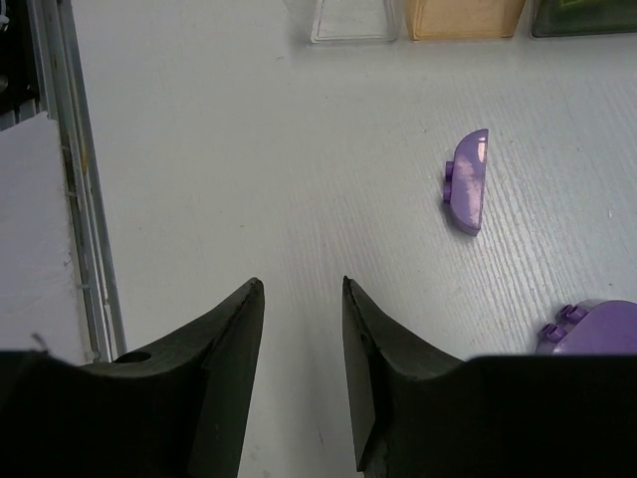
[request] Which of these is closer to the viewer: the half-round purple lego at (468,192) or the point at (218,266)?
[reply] half-round purple lego at (468,192)
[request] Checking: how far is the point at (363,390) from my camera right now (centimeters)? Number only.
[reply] 8
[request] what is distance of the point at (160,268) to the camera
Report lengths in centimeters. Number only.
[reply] 34
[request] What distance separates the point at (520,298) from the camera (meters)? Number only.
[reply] 0.25
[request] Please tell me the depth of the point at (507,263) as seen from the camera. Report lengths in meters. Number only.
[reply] 0.26
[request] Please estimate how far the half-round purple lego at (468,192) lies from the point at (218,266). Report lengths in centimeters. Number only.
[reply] 20
